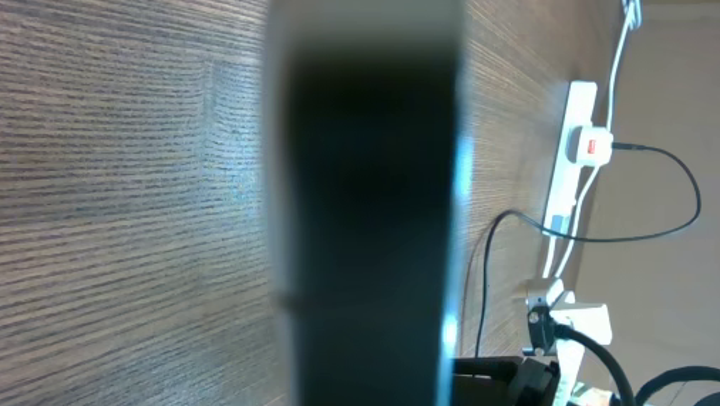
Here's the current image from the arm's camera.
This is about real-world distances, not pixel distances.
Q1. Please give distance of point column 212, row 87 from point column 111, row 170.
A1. Roughly 44 mm

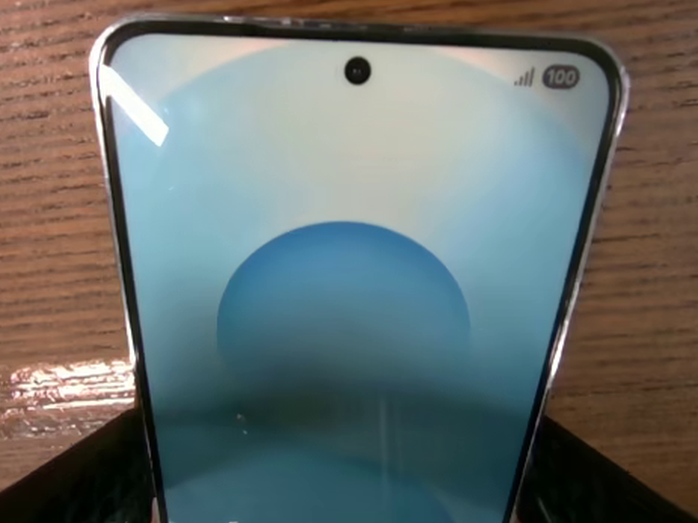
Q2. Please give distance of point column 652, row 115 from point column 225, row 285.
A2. Roughly 70 mm

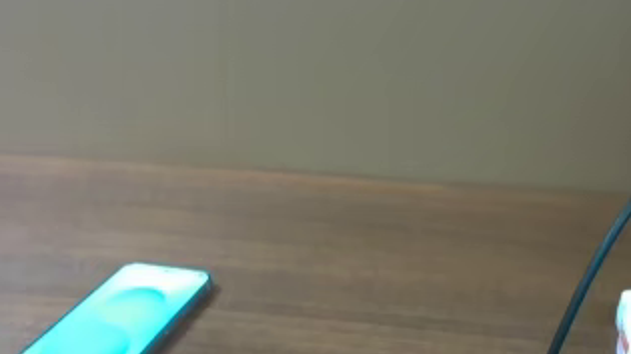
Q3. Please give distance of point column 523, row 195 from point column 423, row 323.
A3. Roughly 226 mm

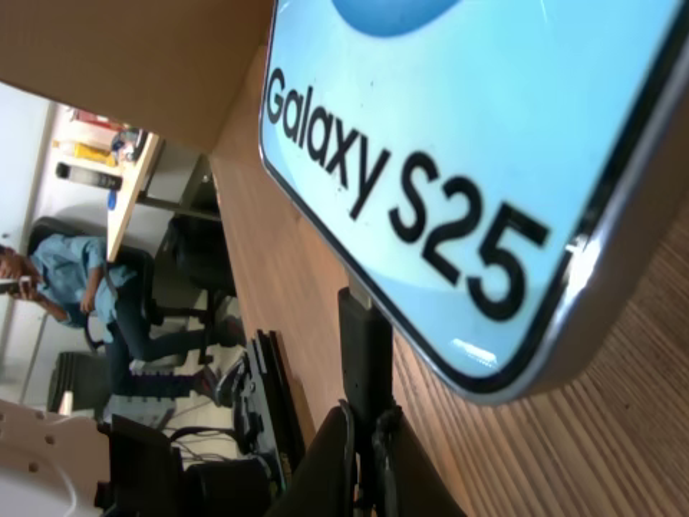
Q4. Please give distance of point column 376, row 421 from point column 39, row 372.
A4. Roughly 3580 mm

